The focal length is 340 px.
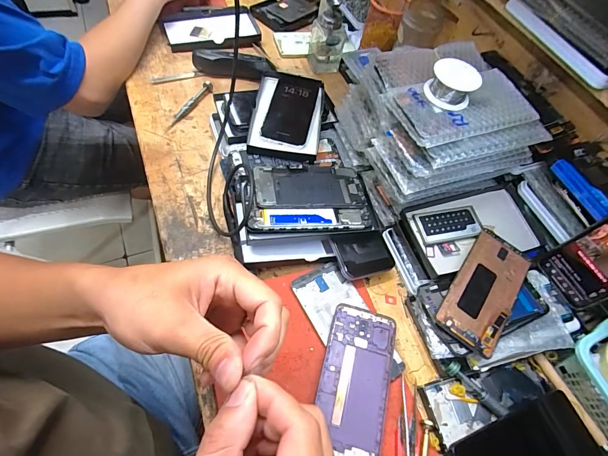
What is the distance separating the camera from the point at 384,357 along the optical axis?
1.261ft

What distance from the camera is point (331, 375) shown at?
14.59 inches

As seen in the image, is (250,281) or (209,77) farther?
(209,77)

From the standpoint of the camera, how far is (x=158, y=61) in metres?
0.613

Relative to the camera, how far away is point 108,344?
0.524 metres

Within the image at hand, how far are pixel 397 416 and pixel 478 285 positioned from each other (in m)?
0.174

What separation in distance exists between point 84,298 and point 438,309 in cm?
34.0

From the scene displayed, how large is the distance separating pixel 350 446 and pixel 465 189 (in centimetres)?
34.1

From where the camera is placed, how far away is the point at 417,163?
0.385 meters

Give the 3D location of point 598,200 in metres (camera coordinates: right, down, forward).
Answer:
(0.338, -0.031, 0.390)

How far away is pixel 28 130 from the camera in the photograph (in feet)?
2.097

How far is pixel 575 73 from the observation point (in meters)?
0.394

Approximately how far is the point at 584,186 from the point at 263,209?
37.9 cm

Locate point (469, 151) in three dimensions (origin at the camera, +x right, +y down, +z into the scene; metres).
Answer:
(0.185, -0.085, 0.381)

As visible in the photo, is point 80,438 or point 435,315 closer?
point 80,438

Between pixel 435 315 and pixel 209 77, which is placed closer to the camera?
pixel 435 315

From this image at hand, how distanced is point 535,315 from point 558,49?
31.5cm

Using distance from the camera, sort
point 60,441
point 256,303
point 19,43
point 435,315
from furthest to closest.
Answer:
point 19,43 → point 435,315 → point 60,441 → point 256,303

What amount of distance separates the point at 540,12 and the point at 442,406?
1.564 ft

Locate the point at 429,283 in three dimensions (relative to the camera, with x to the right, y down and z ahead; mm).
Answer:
(151, 67, 410)

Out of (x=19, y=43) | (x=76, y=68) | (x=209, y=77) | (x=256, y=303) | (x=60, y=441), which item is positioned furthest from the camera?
(x=209, y=77)

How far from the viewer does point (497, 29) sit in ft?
1.711

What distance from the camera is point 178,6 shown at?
653 millimetres
